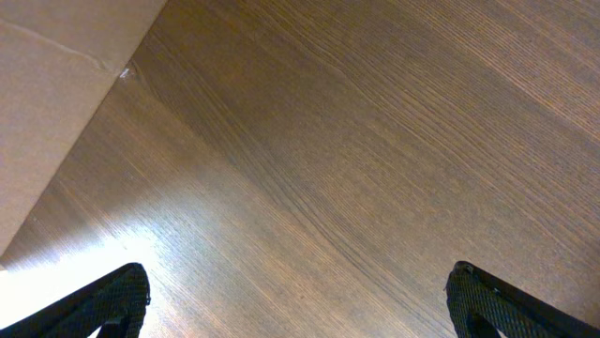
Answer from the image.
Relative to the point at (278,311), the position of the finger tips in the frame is higher.
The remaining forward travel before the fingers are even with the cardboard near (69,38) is 32.2 centimeters.
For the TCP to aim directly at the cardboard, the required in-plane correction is 27.9 centimeters to the left and 5.4 centimeters up.
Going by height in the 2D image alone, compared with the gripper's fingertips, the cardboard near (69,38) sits higher.
